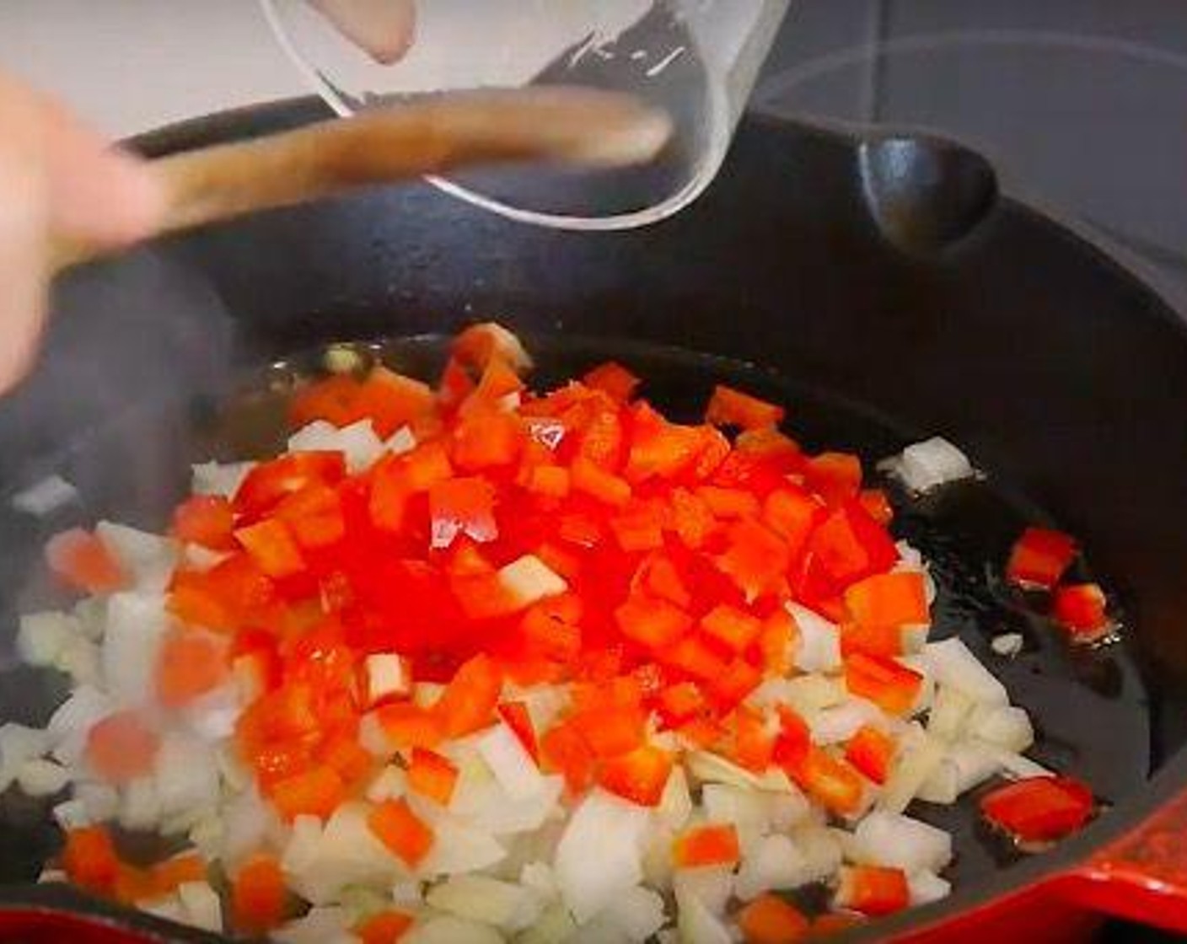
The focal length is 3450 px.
**Give me the width of the diced white onion at pixel (599, 853), please.
(A) 1.3 inches
(B) 0.6 inches**
(B)

**how long is the diced white onion at pixel (599, 853) actually, not in the image**
0.9 inches

**Measure the diced red bell pepper at pixel (285, 480) for me, longest side.
(A) 0.5 inches
(B) 1.0 inches**
(B)

**So how far away from us is the diced red bell pepper at pixel (285, 480) in this picture?
(A) 27.3 inches
(B) 55.4 inches
(C) 6.6 inches
(D) 13.4 inches**
(A)

